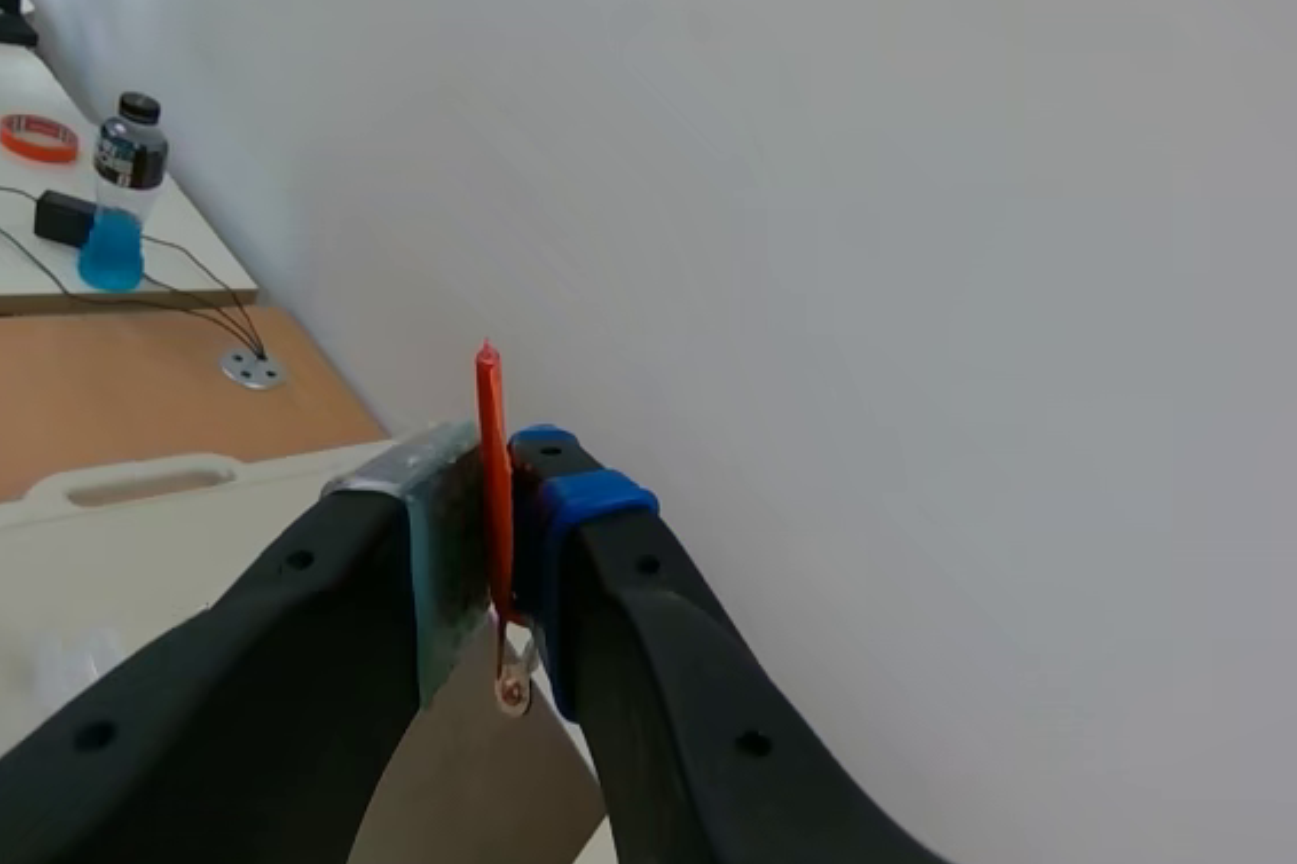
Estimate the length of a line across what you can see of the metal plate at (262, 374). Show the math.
Real span ≈ 7.5 cm
Opposite edges: (221, 358), (285, 381)
Span in the image = √((285 - 221)² + (381 - 358)²) = 68 px
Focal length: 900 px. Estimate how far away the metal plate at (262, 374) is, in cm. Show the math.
Distance from the camera = focal length × real span / span in the image = 900 × 7.5 / 68 = 99.3 cm
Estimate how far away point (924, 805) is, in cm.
68.1
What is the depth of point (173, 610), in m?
0.50
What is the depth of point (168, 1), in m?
1.22
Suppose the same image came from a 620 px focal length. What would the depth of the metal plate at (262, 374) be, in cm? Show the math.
Distance from the camera = focal length × real span / span in the image = 620 × 7.5 / 68 = 68.4 cm
